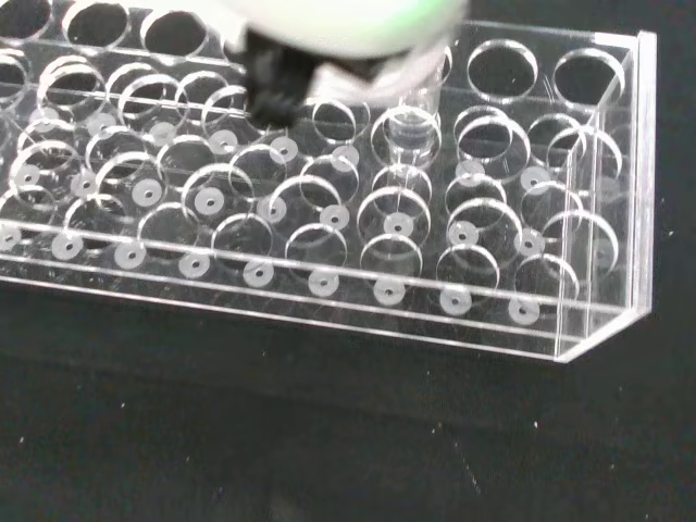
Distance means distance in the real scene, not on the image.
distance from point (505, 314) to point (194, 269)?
~11.3 cm.
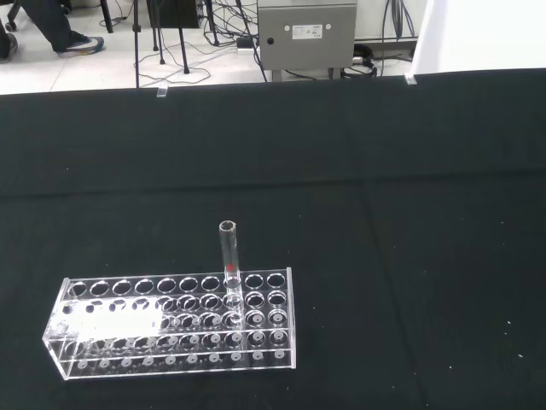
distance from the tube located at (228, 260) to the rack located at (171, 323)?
~9.1 cm.
